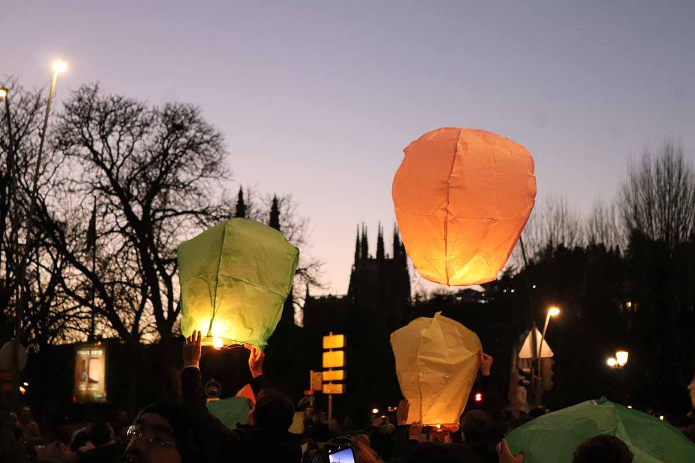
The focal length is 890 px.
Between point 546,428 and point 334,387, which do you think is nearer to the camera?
point 546,428

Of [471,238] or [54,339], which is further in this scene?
[54,339]

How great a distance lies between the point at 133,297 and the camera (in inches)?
1081

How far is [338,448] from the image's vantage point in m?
4.15

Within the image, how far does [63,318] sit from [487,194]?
78.3 feet

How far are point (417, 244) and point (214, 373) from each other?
127 ft

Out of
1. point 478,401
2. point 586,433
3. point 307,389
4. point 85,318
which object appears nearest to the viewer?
point 586,433

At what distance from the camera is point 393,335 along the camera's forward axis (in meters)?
8.98

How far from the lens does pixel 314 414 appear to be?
12680 mm

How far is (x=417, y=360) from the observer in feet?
27.6

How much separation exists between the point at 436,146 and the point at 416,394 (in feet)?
7.84

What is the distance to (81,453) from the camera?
22.9 feet

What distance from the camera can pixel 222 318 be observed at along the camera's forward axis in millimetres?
6762

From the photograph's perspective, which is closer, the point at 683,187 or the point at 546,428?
the point at 546,428

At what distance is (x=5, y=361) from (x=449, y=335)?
1342 centimetres

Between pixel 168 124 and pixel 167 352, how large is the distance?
7.13 m

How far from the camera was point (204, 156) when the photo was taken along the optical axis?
2841cm

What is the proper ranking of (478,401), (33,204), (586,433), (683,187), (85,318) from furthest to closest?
(683,187) > (85,318) > (33,204) > (478,401) > (586,433)

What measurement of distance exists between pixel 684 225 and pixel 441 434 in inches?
1229

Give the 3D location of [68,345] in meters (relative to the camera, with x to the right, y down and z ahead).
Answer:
(-11.60, 4.73, 36.94)

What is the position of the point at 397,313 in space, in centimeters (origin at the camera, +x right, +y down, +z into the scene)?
(383, 632, 6800)

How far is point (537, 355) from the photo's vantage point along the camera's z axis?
23.2m

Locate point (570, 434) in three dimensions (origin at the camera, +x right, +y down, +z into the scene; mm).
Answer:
(1141, 1043, 4551)
